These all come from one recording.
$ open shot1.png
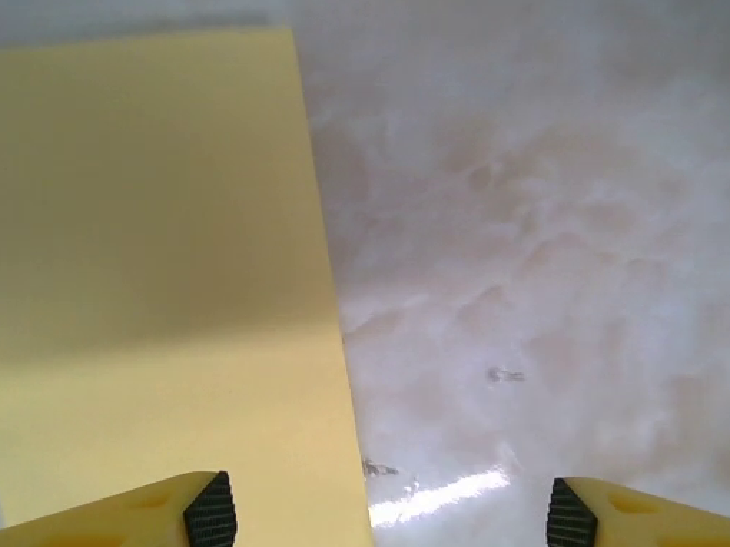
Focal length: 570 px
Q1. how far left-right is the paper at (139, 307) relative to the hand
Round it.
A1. Left by 7cm.

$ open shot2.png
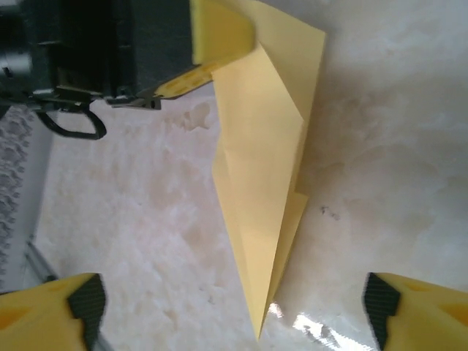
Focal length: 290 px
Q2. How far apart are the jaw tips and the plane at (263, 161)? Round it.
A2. 8cm.

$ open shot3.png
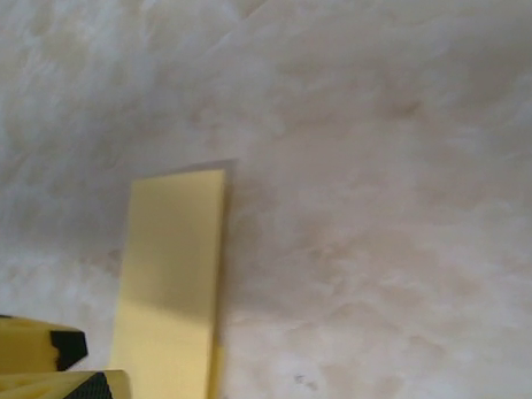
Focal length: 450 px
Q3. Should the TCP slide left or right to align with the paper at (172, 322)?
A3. Left.

